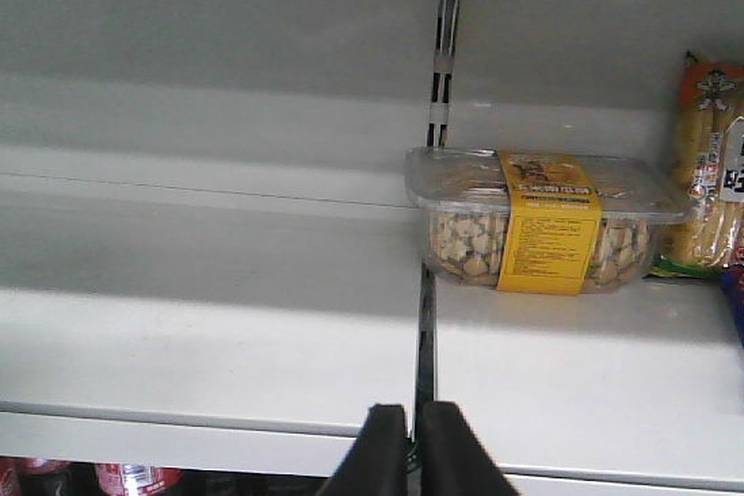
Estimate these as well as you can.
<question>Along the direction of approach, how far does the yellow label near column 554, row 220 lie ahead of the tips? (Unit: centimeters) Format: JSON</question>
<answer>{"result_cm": 41.3}</answer>
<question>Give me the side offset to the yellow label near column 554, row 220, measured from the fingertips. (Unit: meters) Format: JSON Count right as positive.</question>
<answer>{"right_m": 0.121}</answer>
